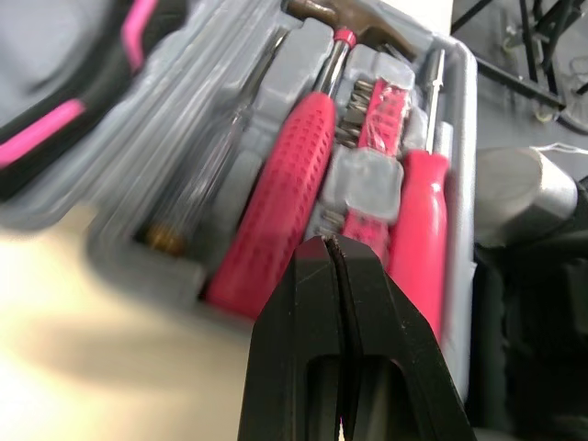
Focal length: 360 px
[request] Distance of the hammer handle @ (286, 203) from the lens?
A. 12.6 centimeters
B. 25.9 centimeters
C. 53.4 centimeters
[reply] A.
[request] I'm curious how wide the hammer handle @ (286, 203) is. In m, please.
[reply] 0.021 meters
